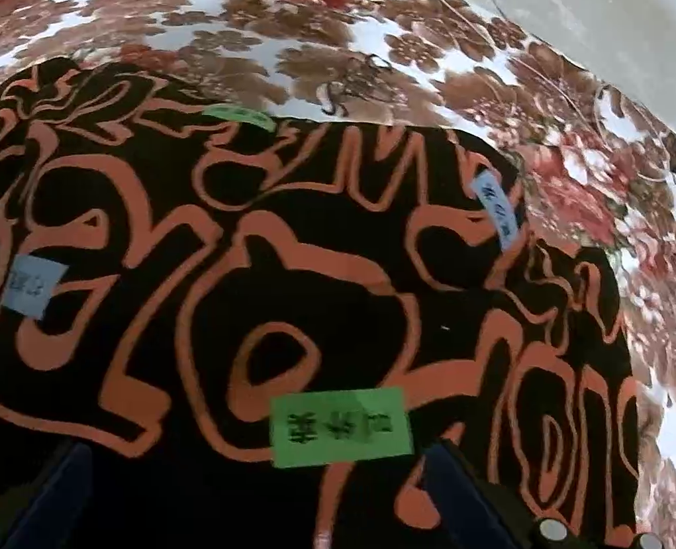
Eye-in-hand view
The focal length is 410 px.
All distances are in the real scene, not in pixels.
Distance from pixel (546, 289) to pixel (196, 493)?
~218mm
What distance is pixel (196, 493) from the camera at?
~114mm
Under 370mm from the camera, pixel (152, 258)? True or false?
true
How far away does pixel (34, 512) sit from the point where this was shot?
~57mm
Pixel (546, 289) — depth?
~227mm
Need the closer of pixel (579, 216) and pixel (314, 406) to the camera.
pixel (314, 406)
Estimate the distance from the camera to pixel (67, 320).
~136mm
